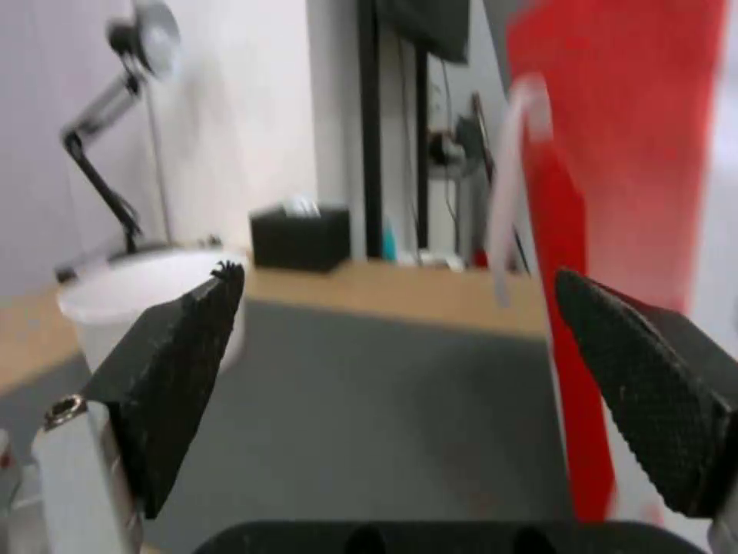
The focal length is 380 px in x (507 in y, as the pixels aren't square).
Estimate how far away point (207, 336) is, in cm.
10.2
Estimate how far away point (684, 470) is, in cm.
7.5
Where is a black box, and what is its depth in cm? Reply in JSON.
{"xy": [311, 243], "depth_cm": 82.0}
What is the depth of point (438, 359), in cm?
51.5
